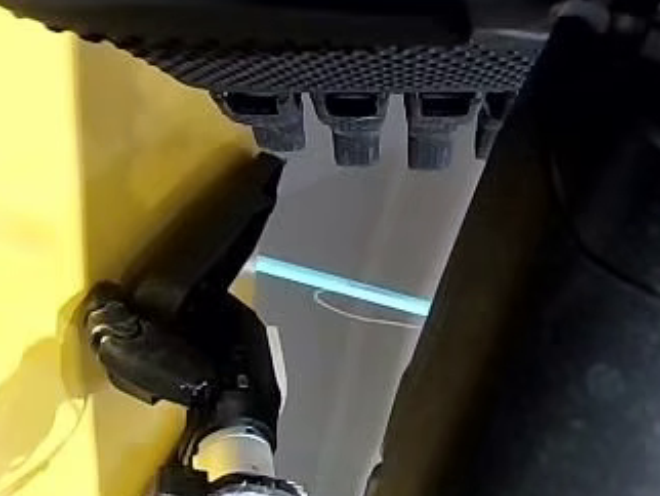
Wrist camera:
Operator: Depth reading at point 521,456? Tell me briefly.
Robot: 0.071m.
Operator: Depth reading at point 464,296? Tell me briefly.
Robot: 0.072m.
Operator: Depth reading at point 611,5? Tell me briefly.
Robot: 0.054m.
Operator: Depth reading at point 400,17? Tell me briefly.
Robot: 0.065m.
Operator: Depth reading at point 538,203? Tell me briefly.
Robot: 0.060m.
